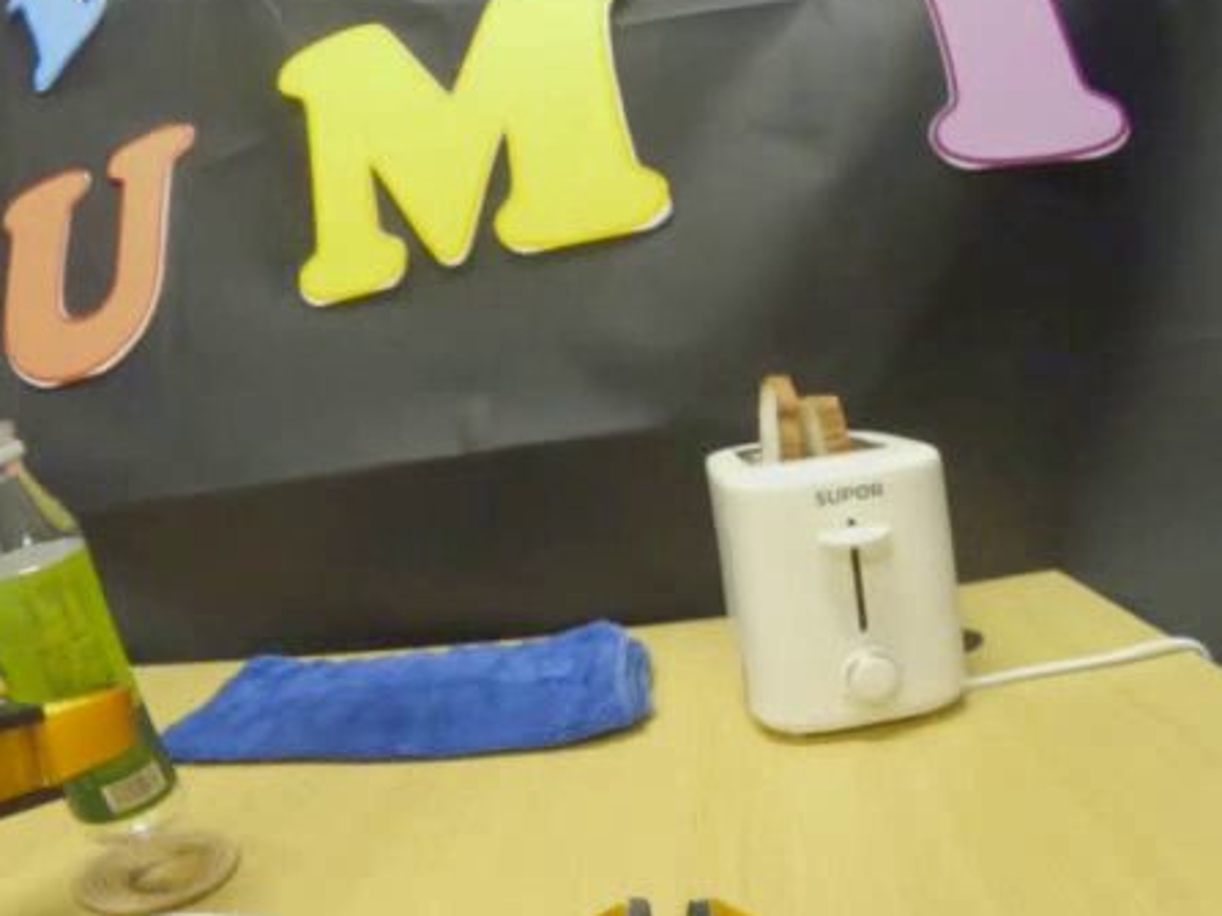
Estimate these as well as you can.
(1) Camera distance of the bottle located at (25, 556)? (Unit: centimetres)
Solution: 27.2 cm
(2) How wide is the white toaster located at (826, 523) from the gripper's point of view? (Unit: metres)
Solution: 0.125 m
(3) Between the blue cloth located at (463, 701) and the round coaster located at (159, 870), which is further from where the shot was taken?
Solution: the blue cloth
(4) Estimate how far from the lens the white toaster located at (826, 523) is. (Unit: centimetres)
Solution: 43.9 cm
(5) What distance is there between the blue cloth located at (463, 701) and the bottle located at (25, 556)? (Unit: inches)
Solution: 12.9 in
